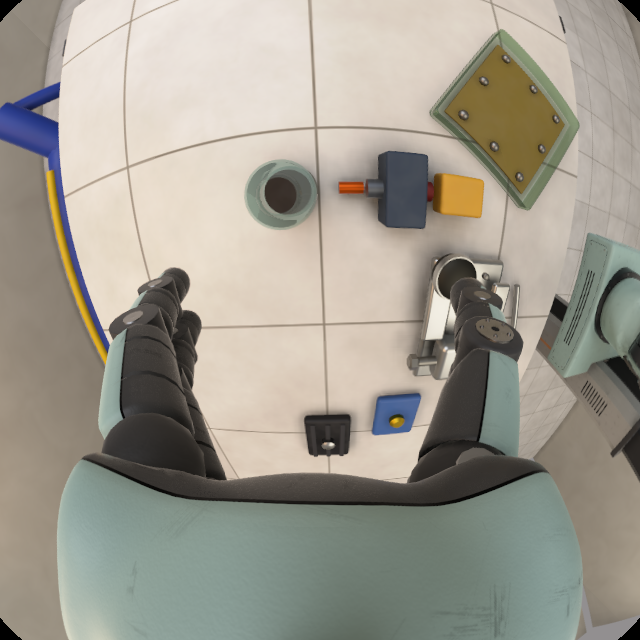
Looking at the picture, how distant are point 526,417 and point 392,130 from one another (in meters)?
2.618

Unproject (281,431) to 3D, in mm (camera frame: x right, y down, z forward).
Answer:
(-85, 247, 546)

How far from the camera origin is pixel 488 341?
0.082m

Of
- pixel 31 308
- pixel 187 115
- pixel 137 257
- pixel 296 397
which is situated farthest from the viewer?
pixel 31 308

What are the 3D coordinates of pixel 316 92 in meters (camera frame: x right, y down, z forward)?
(-0.004, -0.278, 0.238)

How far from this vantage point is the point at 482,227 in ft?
1.048

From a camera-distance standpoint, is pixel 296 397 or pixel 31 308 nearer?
pixel 296 397

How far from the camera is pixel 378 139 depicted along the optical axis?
0.883ft

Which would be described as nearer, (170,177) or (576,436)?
(170,177)

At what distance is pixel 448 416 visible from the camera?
6.2 cm

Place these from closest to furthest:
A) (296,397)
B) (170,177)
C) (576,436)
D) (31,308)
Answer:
1. (170,177)
2. (296,397)
3. (31,308)
4. (576,436)

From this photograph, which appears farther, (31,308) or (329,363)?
(31,308)

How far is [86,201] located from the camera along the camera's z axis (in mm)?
287

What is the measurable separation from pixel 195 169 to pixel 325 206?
7.26 inches

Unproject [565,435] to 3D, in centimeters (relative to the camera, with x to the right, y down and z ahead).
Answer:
(273.6, 128.7, 182.0)

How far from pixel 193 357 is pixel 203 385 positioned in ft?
1.304

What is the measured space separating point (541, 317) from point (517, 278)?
12.9 cm

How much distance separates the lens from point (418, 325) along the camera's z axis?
1.327 ft

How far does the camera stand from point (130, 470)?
0.031 m

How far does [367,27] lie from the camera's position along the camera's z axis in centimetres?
18.2

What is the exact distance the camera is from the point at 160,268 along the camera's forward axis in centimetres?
35.5

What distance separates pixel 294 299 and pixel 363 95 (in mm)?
300

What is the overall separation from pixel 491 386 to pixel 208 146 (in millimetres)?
375
